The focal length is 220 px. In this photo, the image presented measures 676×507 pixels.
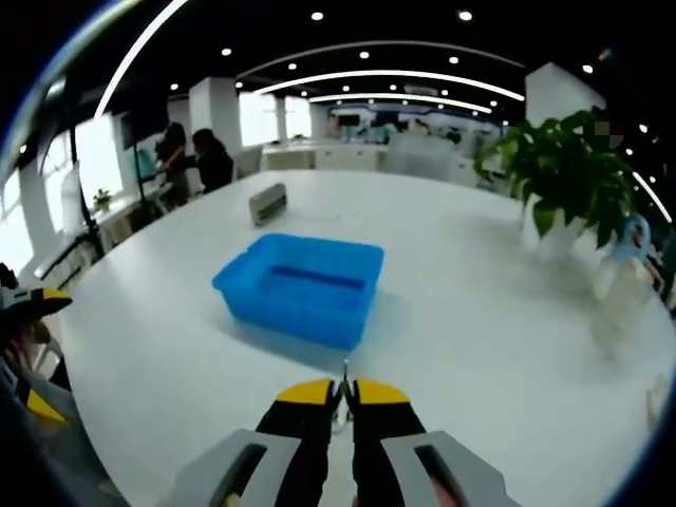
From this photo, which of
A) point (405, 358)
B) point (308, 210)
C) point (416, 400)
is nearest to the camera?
point (416, 400)

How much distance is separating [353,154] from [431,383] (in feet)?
8.513

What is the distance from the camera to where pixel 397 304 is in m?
0.260

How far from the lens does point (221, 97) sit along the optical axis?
2531 mm

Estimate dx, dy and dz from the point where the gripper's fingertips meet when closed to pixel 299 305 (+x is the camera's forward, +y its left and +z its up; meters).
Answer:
(0.065, 0.040, 0.030)

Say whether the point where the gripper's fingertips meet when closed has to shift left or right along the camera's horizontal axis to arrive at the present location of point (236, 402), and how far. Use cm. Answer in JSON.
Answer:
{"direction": "left", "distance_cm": 9.7}

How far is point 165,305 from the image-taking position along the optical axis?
253mm

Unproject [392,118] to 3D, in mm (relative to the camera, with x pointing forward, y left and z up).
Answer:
(4110, -1151, 3383)

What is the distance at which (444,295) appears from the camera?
270 mm

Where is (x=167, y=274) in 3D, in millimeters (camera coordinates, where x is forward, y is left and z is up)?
(320, 319, -9)

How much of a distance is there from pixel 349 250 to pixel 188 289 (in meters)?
0.250

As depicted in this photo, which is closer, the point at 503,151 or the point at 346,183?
the point at 503,151

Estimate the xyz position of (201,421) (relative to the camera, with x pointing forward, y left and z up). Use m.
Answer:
(0.134, 0.124, -0.136)

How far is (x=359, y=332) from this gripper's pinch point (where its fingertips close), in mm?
68

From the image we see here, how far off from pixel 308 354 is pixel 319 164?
2721mm

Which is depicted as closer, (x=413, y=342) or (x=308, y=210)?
(x=413, y=342)

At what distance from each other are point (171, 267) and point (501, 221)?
797 millimetres

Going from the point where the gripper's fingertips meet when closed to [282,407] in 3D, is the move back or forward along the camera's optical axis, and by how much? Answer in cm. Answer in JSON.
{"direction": "back", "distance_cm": 5.2}

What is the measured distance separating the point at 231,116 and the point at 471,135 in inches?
153.72

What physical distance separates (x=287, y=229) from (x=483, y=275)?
1.213 ft

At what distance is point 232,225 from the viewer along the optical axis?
476 millimetres

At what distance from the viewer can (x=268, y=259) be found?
30.6 centimetres

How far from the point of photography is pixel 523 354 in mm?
178

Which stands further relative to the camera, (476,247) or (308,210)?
(308,210)

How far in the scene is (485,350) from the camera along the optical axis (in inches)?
7.61

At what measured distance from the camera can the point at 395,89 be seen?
3836mm

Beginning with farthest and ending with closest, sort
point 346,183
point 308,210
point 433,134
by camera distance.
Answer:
point 433,134 → point 346,183 → point 308,210
